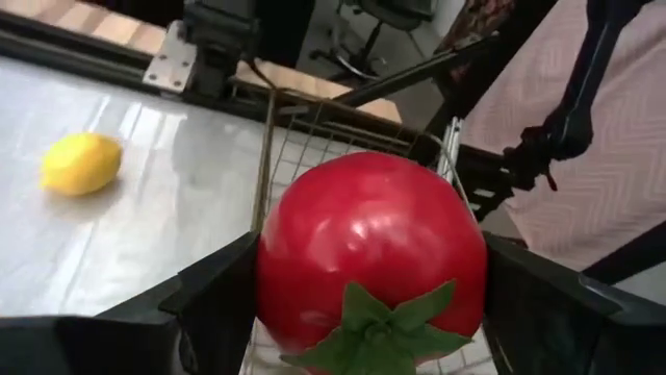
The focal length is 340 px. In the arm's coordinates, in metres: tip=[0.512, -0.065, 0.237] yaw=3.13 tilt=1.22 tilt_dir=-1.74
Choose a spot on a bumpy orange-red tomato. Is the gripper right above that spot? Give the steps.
Bumpy orange-red tomato: pixel (370, 225)
Spot straight below the gripper: (367, 250)
Error right in the image: about -0.012 m
Error up in the image: about -0.013 m (measured parallel to the ground, though from here the point appears above the landing spot)
Image right, in the arm's axes = (cos(yaw), sin(yaw)) = (cos(3.13), sin(3.13)) = (-1.000, 0.012)
Image up, in the arm's axes = (-sin(yaw), cos(yaw)) = (-0.012, -1.000)
Move = error right * image right + error up * image up = -0.012 * (-1.000, 0.012) + (-0.013) * (-0.012, -1.000) = (0.012, 0.013) m
Goal = tip + move = (0.512, -0.065) + (0.012, 0.013) = (0.524, -0.052) m
Distance to move = sqrt(0.012^2 + 0.013^2) = 0.018 m
Lined up (within 0.02 m)? 0.018 < 0.02, so yes
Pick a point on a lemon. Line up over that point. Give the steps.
Lemon: pixel (81, 157)
Spot straight below the gripper: (367, 250)
Error right in the image: about -0.186 m
Error up in the image: about 0.175 m
Image right, in the arm's axes = (cos(yaw), sin(yaw)) = (cos(3.13), sin(3.13)) = (-1.000, 0.012)
Image up, in the arm's axes = (-sin(yaw), cos(yaw)) = (-0.012, -1.000)
Move = error right * image right + error up * image up = -0.186 * (-1.000, 0.012) + 0.175 * (-0.012, -1.000) = (0.184, -0.177) m
Goal = tip + move = (0.512, -0.065) + (0.184, -0.177) = (0.696, -0.242) m
Distance to move = sqrt(0.184^2 + (-0.177)^2) = 0.255 m
Lined up to begin with (within 0.02 m)? 0.255 >= 0.02, so no
